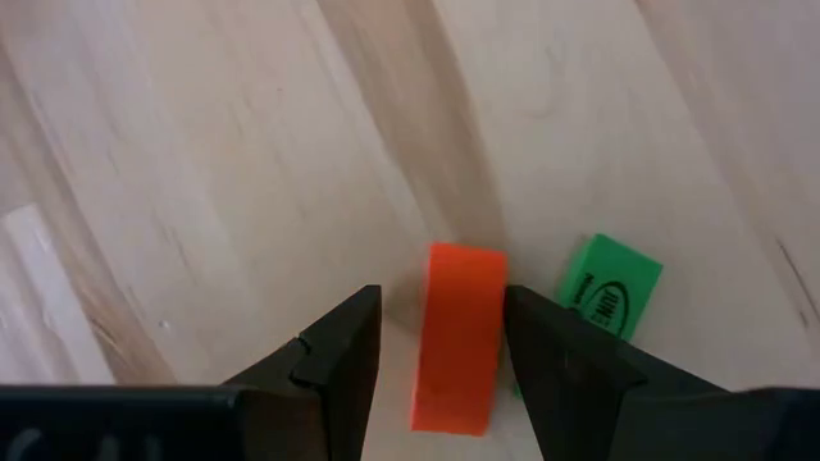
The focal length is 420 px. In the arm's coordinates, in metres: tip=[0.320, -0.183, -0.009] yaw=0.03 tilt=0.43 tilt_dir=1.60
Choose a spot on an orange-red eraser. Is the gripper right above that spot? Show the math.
Orange-red eraser: at (454, 391)
Where the gripper would land: (451, 306)
Gap right in the image ≈ 0.000 m
Gap up in the image ≈ -0.020 m
Image right, in the arm's axes = (cos(yaw), sin(yaw)) = (cos(0.03), sin(0.03)) = (1.000, 0.030)
Image up, in the arm's axes = (-sin(yaw), cos(yaw)) = (-0.030, 1.000)
Move = gap right × image right + gap up × image up = 0.000 × (1.000, 0.030) + (-0.020) × (-0.030, 1.000) = (0.001, -0.020) m
Target = tip + move = (0.320, -0.183) + (0.001, -0.020) = (0.321, -0.203) m
Distance to move = √(0.001² + (-0.020)²) = 0.02002 m
Lined up (within 0.02 m)? 0.02002 ≥ 0.02, so no
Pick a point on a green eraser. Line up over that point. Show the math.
Green eraser: at (610, 279)
Where the gripper would land: (451, 306)
Gap right in the image ≈ 0.040 m
Gap up in the image ≈ 0.007 m
Image right, in the arm's axes = (cos(yaw), sin(yaw)) = (cos(0.03), sin(0.03)) = (1.000, 0.030)
Image up, in the arm's axes = (-sin(yaw), cos(yaw)) = (-0.030, 1.000)
Move = gap right × image right + gap up × image up = 0.040 × (1.000, 0.030) + 0.007 × (-0.030, 1.000) = (0.040, 0.008) m
Target = tip + move = (0.320, -0.183) + (0.040, 0.008) = (0.360, -0.175) m
Distance to move = √(0.040² + 0.008²) = 0.041 m
Lined up already (within 0.02 m)? 0.041 ≥ 0.02, so no
